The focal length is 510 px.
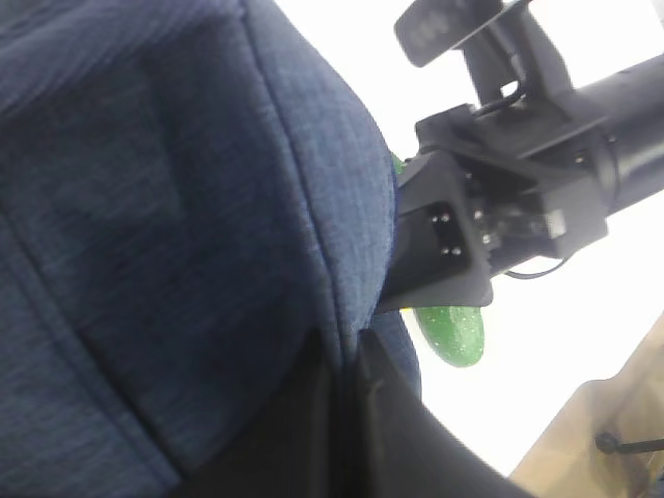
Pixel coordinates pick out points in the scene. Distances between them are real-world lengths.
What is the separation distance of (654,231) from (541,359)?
0.781 ft

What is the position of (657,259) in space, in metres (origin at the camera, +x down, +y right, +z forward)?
(0.030, 0.352, 0.559)

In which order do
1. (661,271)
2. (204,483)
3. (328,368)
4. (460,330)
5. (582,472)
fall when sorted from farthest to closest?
(582,472) → (661,271) → (460,330) → (328,368) → (204,483)

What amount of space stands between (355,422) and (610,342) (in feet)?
1.584

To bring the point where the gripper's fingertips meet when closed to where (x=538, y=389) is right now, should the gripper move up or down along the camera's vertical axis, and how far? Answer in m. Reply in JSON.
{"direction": "down", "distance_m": 0.101}

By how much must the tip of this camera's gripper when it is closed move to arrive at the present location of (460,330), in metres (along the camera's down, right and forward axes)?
(0.038, 0.088, 0.242)

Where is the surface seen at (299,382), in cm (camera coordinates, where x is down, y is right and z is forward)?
(2.7, -0.6, 9.2)

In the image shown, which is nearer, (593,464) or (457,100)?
(457,100)

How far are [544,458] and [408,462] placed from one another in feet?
4.937

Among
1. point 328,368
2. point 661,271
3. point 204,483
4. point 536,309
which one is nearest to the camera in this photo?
point 204,483

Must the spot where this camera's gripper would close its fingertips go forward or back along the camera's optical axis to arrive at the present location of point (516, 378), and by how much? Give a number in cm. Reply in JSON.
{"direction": "forward", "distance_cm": 30.4}

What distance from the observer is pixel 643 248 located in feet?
1.798

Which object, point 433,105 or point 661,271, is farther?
point 661,271

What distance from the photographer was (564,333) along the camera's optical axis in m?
0.462

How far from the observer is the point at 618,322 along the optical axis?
0.504 metres

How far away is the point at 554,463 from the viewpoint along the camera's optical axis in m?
1.367

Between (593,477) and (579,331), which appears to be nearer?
(579,331)

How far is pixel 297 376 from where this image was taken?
94 mm

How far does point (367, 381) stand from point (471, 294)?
4.34 inches

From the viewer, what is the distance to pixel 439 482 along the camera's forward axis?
2.48 inches

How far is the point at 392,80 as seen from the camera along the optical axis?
406 mm

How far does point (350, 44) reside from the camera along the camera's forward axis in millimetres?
386

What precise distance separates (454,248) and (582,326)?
353 mm

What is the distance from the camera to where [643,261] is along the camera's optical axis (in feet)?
1.783

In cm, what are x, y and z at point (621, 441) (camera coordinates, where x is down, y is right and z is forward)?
(61.7, 85.4, 151.6)

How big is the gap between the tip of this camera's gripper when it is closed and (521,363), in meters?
0.356

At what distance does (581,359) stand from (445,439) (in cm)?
45.2
